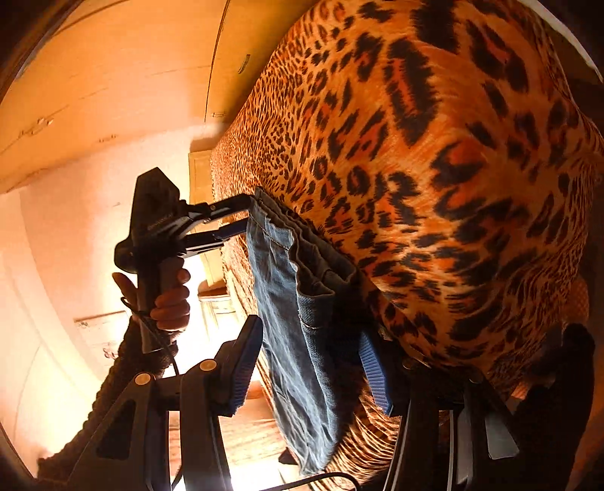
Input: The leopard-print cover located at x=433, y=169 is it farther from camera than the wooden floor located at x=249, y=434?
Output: No.
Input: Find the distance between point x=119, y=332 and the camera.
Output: 183.4 centimeters.
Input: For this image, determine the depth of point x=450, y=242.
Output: 6.6 centimeters.
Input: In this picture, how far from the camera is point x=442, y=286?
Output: 7.5 centimeters.
